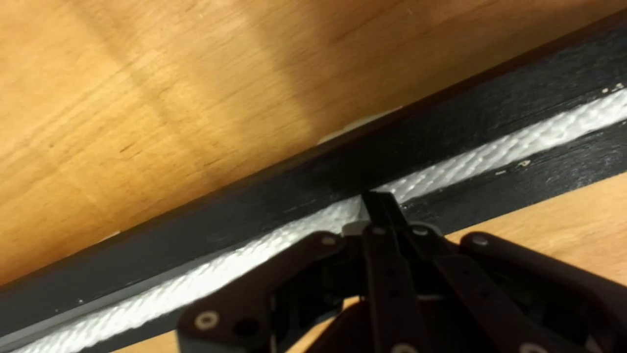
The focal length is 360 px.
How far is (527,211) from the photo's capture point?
0.779ft

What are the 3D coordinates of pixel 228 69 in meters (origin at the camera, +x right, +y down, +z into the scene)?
(-0.049, -0.061, 0.201)

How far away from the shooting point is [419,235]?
0.125m

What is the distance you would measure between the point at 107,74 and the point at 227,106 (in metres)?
0.069

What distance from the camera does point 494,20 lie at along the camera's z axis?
185mm

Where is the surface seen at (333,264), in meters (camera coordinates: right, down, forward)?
(0.006, 0.028, 0.116)

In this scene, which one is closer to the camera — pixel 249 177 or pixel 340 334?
pixel 340 334

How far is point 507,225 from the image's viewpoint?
24.3 cm

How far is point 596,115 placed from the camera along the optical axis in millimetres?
149

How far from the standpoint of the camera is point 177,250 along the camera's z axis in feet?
0.622

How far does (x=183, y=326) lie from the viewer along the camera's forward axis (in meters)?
0.081

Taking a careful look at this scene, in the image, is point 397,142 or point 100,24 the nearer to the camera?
point 397,142

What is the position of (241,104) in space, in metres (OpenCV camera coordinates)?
(-0.043, -0.044, 0.211)

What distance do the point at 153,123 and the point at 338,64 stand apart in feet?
0.382

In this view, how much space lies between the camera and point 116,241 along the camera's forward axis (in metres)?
0.193

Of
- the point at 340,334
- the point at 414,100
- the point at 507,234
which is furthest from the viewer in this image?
the point at 507,234

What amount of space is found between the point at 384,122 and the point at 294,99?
6.9 cm

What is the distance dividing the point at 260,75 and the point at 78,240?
18.5 centimetres

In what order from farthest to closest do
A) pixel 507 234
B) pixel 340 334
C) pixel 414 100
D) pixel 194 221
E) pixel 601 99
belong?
pixel 507 234, pixel 414 100, pixel 194 221, pixel 601 99, pixel 340 334

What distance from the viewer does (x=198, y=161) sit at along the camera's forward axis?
0.752 ft

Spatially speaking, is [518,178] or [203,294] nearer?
[518,178]

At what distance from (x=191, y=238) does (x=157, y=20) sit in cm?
11.7

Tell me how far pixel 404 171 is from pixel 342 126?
63mm
